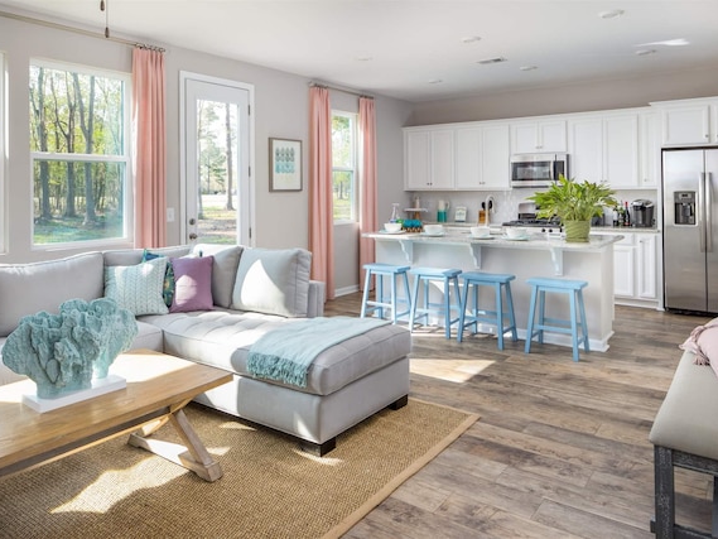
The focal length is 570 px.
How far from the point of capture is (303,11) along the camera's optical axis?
4355mm

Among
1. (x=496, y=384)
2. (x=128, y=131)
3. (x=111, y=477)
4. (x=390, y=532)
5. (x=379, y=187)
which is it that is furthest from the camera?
(x=379, y=187)

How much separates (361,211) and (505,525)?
573 centimetres

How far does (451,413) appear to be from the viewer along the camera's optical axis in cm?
336

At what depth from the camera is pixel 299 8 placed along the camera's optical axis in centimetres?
427

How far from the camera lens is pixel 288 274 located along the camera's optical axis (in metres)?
3.96

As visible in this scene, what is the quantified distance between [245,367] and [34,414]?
3.61 ft

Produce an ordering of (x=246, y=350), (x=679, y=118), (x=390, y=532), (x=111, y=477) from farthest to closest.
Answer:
(x=679, y=118) > (x=246, y=350) > (x=111, y=477) > (x=390, y=532)

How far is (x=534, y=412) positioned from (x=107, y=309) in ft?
7.87

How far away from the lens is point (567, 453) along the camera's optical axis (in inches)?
111

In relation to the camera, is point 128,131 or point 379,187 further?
point 379,187

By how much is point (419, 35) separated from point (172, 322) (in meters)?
3.23

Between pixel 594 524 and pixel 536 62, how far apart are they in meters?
5.05

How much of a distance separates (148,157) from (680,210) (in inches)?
211

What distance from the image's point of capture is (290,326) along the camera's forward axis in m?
3.39

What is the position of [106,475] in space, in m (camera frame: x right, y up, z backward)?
(-1.16, -0.95, -2.66)

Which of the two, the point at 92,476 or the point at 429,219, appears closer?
the point at 92,476

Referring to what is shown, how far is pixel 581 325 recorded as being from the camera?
4720mm

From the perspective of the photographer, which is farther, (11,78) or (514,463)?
(11,78)

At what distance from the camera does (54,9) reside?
4.27 metres

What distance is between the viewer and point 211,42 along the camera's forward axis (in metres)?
5.19

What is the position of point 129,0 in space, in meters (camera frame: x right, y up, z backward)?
(-1.63, 1.91, -4.09)

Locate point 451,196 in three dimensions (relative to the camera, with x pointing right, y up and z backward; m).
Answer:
(1.36, 1.08, -8.44)
